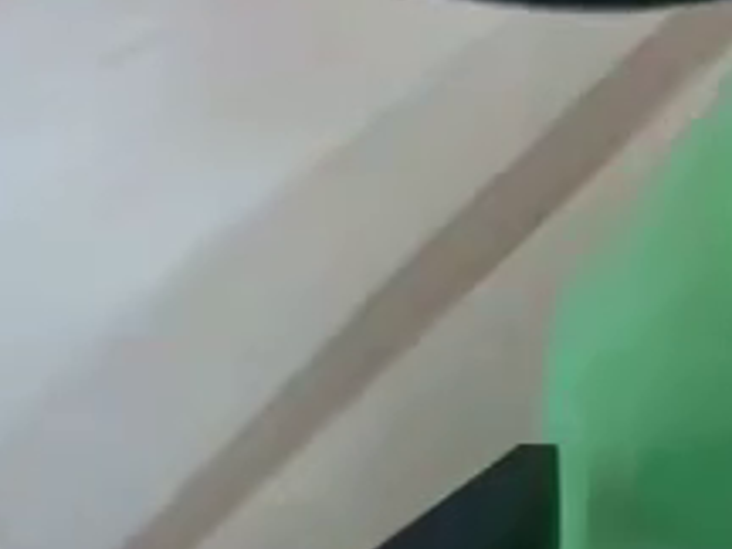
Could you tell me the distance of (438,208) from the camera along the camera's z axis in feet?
0.794

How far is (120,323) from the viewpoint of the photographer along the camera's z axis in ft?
0.751

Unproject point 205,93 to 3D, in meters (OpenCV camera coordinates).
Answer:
(-0.033, -0.039, 0.256)

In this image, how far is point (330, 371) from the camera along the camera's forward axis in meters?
0.223

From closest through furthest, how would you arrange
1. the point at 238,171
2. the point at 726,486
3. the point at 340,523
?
the point at 726,486
the point at 340,523
the point at 238,171

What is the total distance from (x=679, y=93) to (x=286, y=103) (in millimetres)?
91

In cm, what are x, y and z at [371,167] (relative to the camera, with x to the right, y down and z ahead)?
(0.2, -2.3, 24.7)

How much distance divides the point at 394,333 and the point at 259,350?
26 mm

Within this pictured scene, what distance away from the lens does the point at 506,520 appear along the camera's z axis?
3.38 inches

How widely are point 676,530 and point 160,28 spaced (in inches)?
7.51

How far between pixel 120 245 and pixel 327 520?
0.071 m

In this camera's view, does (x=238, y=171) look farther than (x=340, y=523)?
Yes

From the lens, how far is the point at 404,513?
0.209 meters

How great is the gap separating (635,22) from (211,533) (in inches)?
6.14

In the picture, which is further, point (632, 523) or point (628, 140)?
point (628, 140)

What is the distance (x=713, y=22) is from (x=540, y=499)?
20.9 centimetres

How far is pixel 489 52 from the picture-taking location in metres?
0.263

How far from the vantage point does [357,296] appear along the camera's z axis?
0.231m

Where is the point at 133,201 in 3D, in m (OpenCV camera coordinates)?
(-0.045, -0.015, 0.243)

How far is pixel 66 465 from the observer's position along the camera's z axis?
21.5 cm

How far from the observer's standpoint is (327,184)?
24.5 cm

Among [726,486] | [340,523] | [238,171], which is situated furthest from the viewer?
[238,171]
